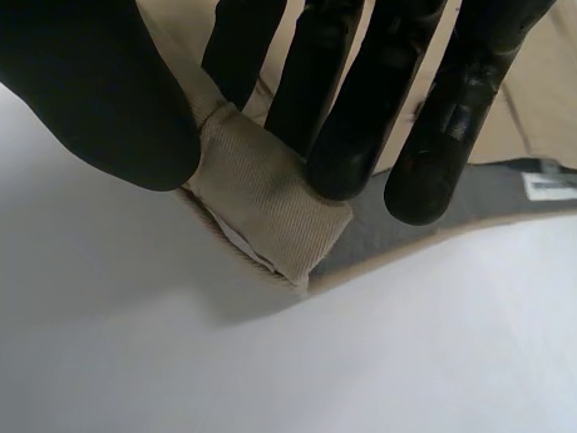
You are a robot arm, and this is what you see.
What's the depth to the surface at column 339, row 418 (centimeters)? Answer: Depth: 22.3 centimeters.
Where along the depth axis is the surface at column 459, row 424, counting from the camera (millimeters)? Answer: The depth is 248 millimeters.
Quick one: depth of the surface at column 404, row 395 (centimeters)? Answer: I'd say 23.9 centimeters.
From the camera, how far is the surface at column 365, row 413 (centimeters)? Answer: I'd estimate 22.9 centimeters.
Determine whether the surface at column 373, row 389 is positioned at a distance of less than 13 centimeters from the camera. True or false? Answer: False
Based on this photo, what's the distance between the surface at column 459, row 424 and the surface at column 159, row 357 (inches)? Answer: Looks like 6.0 inches.
